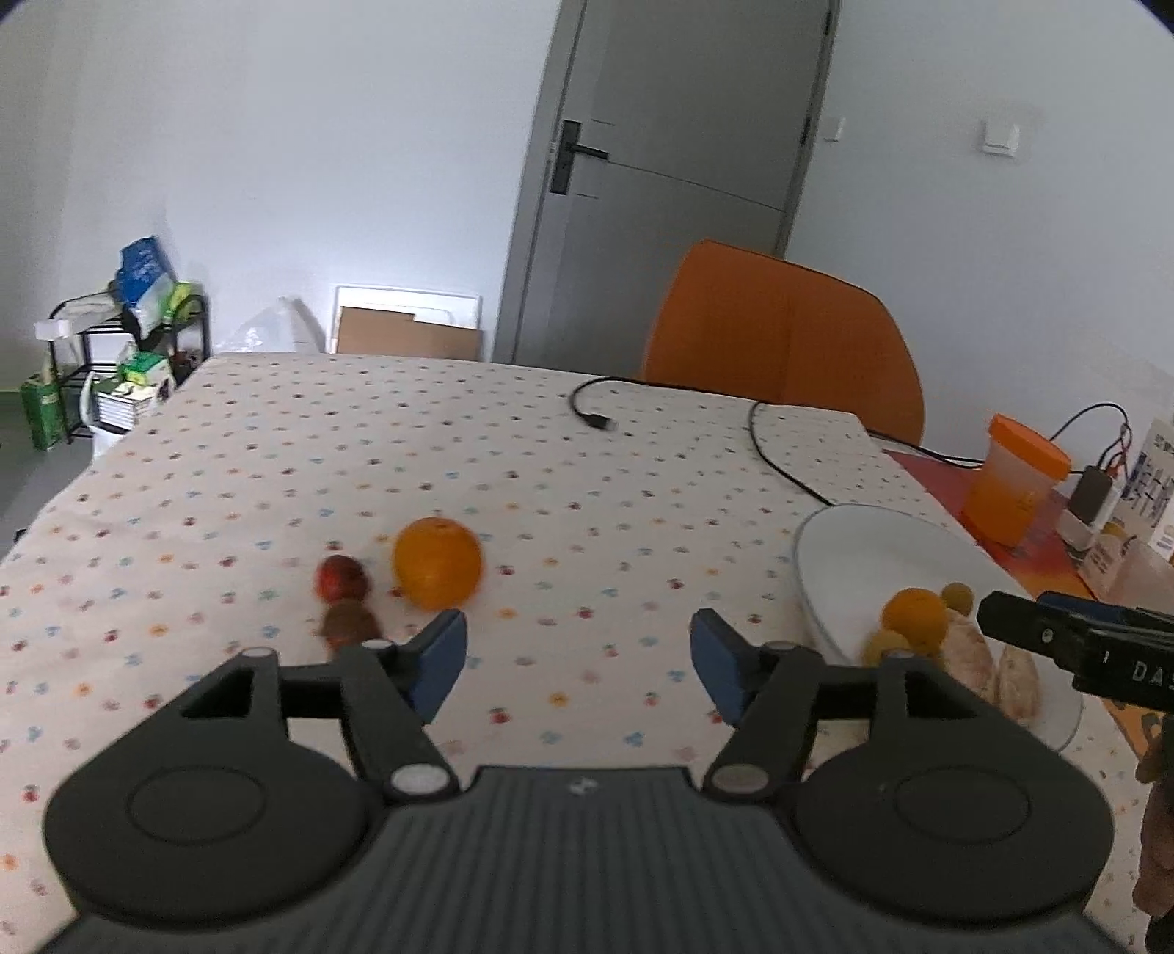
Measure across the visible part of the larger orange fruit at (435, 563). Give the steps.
Real size: about 3.9 cm
Endpoints: (392, 563), (482, 563)
Size in pixels = 482 - 392 = 90 px
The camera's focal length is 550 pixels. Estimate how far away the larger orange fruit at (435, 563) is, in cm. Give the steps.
Distance = focal length * real size / size in pixels = 550 * 3.9 / 90 = 23.8 cm
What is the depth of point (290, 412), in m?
0.36
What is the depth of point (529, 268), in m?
1.55
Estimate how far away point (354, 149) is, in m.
1.27
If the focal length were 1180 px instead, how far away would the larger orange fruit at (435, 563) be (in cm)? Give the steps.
Distance = focal length * real size / size in pixels = 1180 * 3.9 / 90 = 51.1 cm
